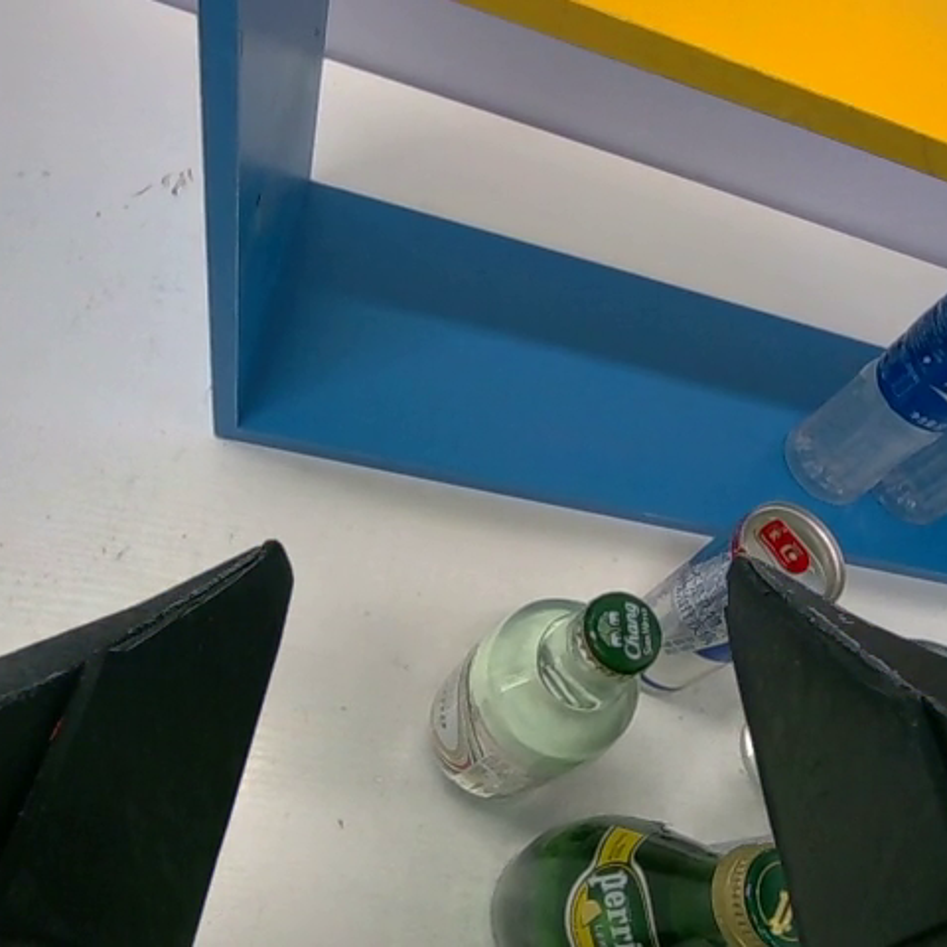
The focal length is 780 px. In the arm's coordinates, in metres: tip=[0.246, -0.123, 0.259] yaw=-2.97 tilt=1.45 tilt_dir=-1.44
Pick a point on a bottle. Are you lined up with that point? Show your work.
Bottle: pixel (541, 699)
Spot straight below the gripper: (329, 788)
Error right in the image ≈ 0.053 m
Error up in the image ≈ 0.013 m
Image right, in the arm's axes = (cos(yaw), sin(yaw)) = (cos(-2.97), sin(-2.97)) = (-0.985, -0.171)
Image up, in the arm's axes = (-sin(yaw), cos(yaw)) = (0.171, -0.985)
Move = error right × image right + error up × image up = 0.053 × (-0.985, -0.171) + 0.013 × (0.171, -0.985) = (-0.050, -0.022) m
Goal = tip + move = (0.246, -0.123) + (-0.050, -0.022) = (0.196, -0.145) m
Distance to move = √((-0.050)² + (-0.022)²) = 0.055 m
Lined up (within 0.02 m)? 0.055 ≥ 0.02, so no
